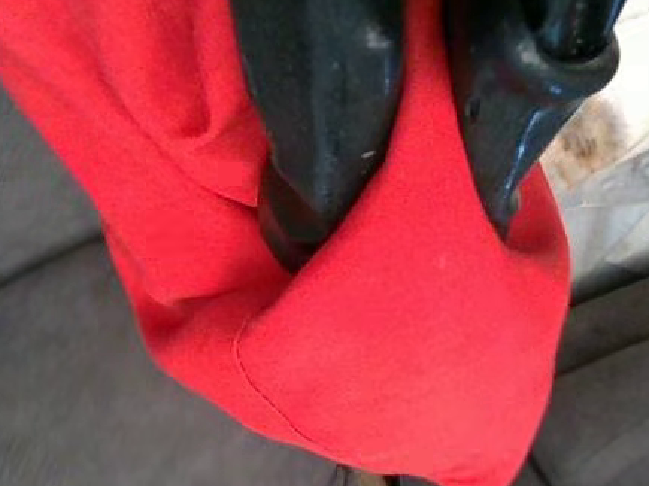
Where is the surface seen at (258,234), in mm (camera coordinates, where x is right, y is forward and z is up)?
(-11, 101, 1)

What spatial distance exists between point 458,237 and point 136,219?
65 mm

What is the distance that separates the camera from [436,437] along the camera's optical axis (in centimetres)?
9.3

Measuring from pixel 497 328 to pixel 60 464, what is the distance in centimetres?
31.9

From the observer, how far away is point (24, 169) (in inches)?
13.40

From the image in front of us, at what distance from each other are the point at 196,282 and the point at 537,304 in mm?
63

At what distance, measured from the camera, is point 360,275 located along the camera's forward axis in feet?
0.227

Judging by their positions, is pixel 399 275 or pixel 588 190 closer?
pixel 399 275

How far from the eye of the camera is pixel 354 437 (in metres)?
0.088

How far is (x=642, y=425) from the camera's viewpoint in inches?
32.57

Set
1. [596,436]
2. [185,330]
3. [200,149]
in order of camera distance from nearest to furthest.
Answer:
1. [200,149]
2. [185,330]
3. [596,436]

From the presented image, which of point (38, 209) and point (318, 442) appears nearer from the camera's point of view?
point (318, 442)

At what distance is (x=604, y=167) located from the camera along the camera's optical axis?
96.8cm

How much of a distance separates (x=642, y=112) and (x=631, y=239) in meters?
0.279

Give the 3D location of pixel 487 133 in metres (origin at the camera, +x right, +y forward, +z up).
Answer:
(0.017, 0.060, 0.011)

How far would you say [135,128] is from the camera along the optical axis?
99mm

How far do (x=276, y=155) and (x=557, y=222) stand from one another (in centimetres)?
7.1

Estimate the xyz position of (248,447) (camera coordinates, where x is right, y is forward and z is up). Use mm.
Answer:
(-45, 348, -121)

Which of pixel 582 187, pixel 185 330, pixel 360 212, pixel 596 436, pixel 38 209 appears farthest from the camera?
pixel 582 187

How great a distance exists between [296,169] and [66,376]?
308 millimetres

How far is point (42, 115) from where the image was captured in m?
0.107

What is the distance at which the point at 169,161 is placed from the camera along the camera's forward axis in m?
0.099
